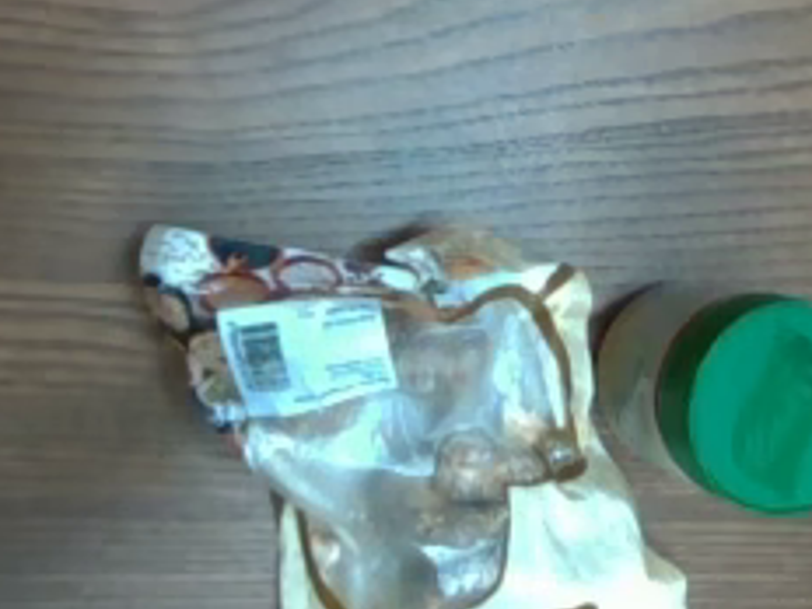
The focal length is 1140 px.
Operator: How wide do my fingers need to spread to hold the white barcode label at 309,348 in centimeters?
Robot: Approximately 3.3 centimetres.
Operator: Check the length of the white barcode label at 309,348. (in centimeters)
Robot: Approximately 4.8 centimetres.
Operator: How far are the jar lid at 768,379 and the white barcode label at 309,348 from each other in centimeters?
Robot: Approximately 13.9 centimetres.
